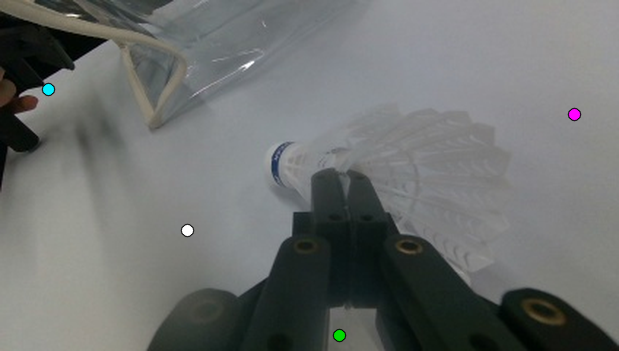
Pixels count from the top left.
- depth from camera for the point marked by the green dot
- about 13.0 cm
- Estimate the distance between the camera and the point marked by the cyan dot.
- about 40.9 cm
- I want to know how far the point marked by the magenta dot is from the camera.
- about 15.3 cm
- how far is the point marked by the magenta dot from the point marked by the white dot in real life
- about 21.6 cm
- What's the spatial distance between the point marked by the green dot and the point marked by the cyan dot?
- about 48.1 cm
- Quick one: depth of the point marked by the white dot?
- about 19.3 cm
